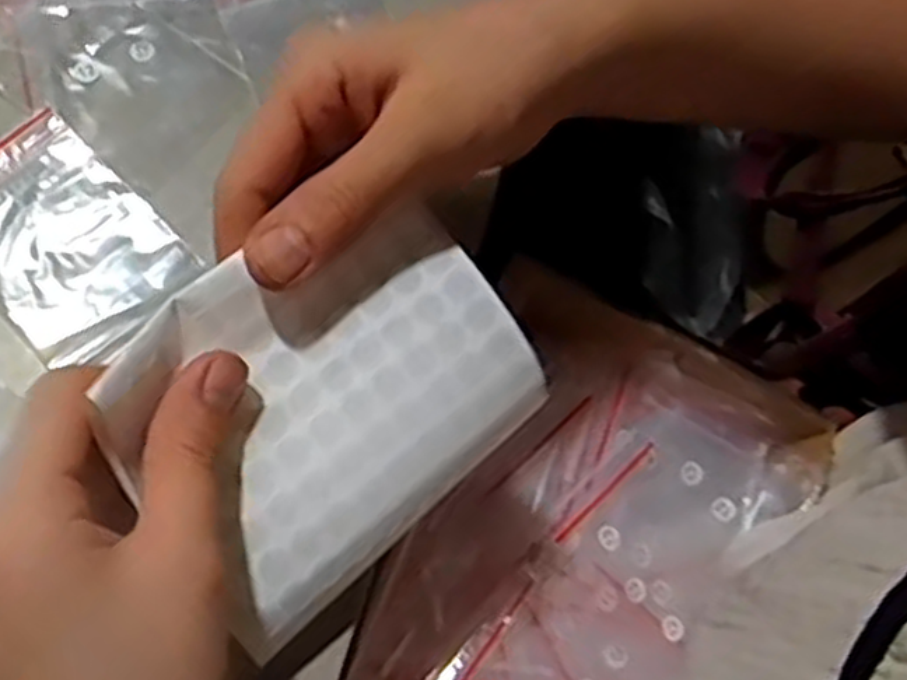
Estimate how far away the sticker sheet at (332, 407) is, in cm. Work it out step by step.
Edge pixels: (137, 505), (450, 238)
True span ≈ 12.1 cm
Apparent span = sqrt((450 - 137)^2 + (505 - 238)^2) = 411 px
Focal length ≈ 990 px
Depth = focal length * true span / apparent span = 990 * 12.1 / 411 = 29.1 cm
